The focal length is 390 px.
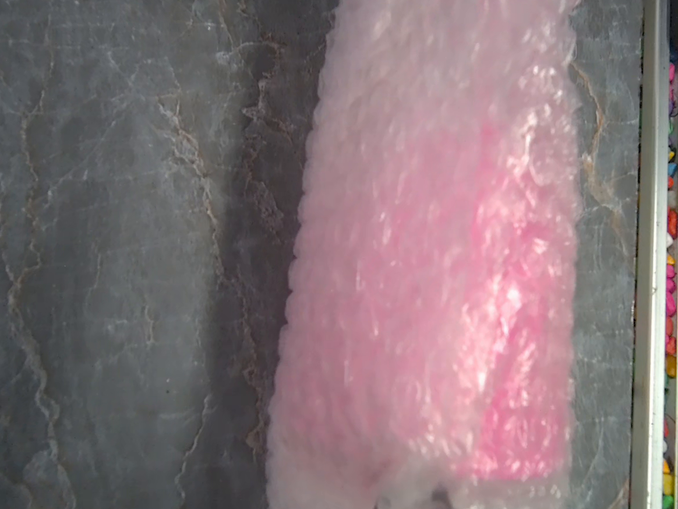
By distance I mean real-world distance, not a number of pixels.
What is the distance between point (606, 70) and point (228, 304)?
0.223m

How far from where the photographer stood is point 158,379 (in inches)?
6.23

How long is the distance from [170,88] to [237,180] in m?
0.044

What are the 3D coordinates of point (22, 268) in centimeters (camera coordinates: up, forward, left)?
(-0.5, 16.3, 11.2)

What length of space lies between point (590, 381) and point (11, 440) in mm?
231

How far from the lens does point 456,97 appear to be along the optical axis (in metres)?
0.087

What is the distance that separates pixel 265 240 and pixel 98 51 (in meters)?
0.096

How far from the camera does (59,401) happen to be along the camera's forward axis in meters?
0.155

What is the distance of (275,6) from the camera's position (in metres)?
0.189

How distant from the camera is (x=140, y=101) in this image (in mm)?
176

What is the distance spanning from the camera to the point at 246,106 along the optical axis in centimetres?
17.9

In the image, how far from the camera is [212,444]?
0.509ft

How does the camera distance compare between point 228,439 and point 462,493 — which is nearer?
point 462,493

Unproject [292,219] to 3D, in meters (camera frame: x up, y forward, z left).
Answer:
(0.013, 0.172, 0.018)

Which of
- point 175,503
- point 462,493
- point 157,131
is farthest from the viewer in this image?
point 157,131

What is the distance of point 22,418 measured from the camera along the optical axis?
0.154 meters
